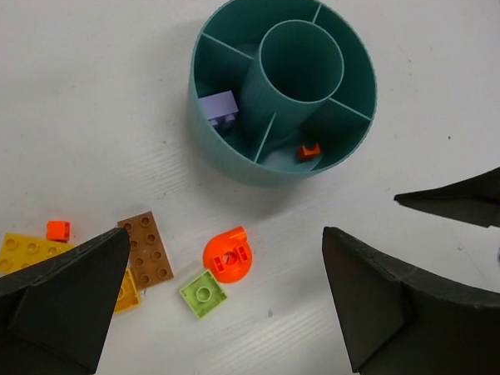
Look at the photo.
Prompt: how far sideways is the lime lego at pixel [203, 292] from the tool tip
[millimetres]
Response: 23 to the left

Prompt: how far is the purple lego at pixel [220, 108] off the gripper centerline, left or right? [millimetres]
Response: 7 to the left

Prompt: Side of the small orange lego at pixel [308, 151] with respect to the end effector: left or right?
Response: right

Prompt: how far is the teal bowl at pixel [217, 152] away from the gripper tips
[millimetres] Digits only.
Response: 121

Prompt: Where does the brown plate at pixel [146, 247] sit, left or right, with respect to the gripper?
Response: left

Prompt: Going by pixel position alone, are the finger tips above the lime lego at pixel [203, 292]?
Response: yes

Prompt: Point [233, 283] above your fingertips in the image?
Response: no

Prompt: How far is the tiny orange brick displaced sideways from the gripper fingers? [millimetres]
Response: 143 to the left

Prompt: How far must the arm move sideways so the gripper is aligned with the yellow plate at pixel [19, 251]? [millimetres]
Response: 169 to the left

